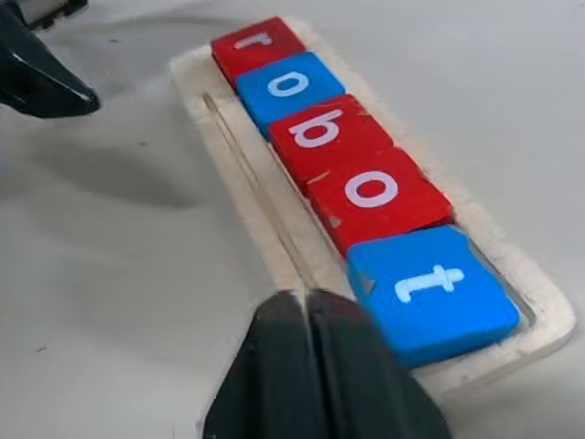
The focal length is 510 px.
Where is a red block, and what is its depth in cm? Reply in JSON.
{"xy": [264, 43], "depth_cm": 19.8}
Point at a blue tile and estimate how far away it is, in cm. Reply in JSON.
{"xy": [436, 304], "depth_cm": 11.3}
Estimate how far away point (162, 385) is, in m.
0.129
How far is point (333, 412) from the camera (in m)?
0.064
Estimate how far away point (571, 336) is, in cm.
11.5
